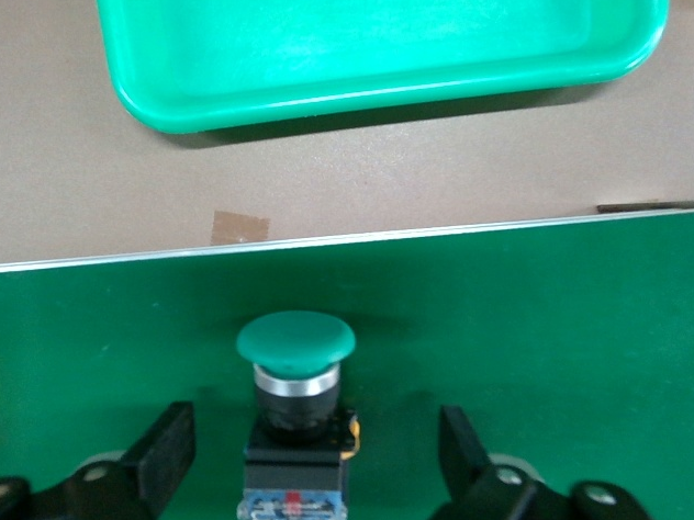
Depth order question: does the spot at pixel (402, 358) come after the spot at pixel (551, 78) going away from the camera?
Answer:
no
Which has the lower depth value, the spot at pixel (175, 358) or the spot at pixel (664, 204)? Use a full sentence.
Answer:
The nearer to the camera, of the spot at pixel (175, 358) and the spot at pixel (664, 204), is the spot at pixel (175, 358).
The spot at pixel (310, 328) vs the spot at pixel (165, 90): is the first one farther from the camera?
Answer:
no
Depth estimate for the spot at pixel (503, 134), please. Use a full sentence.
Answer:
Along the camera's viewing axis, the spot at pixel (503, 134) is 21.9 cm out.
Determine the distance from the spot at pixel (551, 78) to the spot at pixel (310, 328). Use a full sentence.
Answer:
The direct distance between the spot at pixel (551, 78) and the spot at pixel (310, 328) works out to 15.7 cm.
